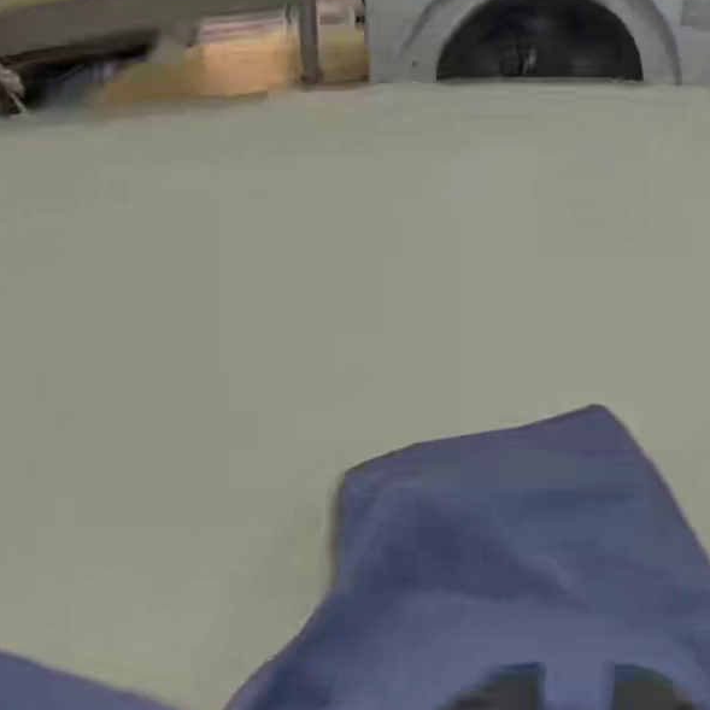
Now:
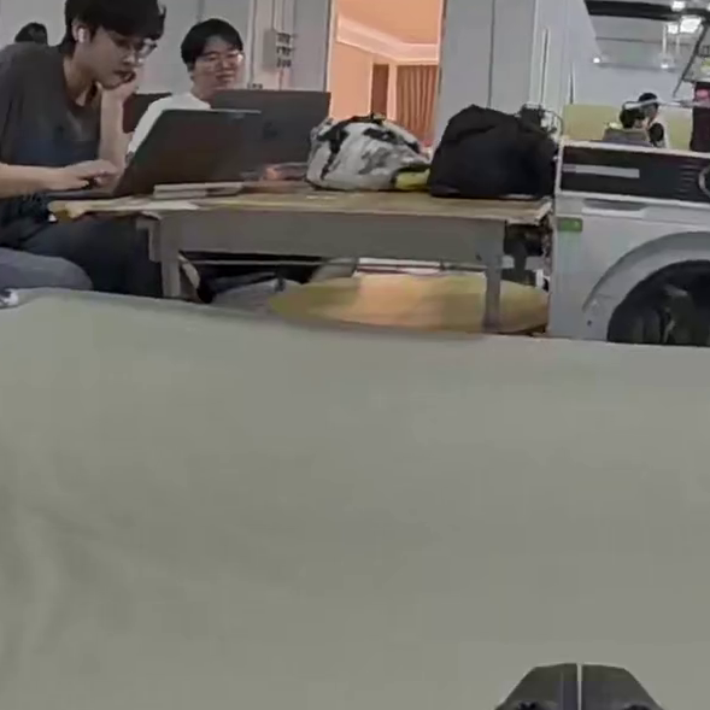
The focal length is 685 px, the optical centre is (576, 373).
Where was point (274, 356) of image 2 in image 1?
[20, 169]
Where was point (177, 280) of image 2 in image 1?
out of view
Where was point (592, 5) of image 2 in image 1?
out of view
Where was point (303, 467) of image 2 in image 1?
out of view
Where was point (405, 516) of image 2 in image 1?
[53, 359]
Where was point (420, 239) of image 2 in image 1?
out of view
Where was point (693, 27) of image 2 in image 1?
out of view
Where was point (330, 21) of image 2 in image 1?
out of view
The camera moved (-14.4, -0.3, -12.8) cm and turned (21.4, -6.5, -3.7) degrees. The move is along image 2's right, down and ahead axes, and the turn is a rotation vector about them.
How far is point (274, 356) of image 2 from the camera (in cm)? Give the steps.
Same point in image 1: (20, 169)
Lens distortion: too large to triangulate
Estimated depth ≈ 78.6 cm
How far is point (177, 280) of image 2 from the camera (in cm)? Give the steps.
Same point in image 1: out of view, so can't triangulate
Estimated depth ≈ 140.3 cm
